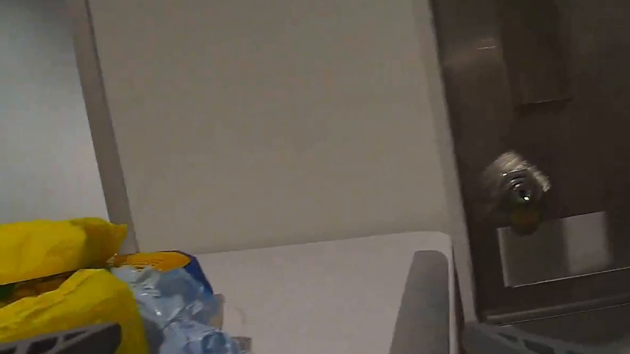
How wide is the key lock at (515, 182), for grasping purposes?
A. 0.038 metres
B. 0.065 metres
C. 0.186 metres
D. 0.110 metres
A. 0.038 metres
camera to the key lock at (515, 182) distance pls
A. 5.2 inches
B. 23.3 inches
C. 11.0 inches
C. 11.0 inches
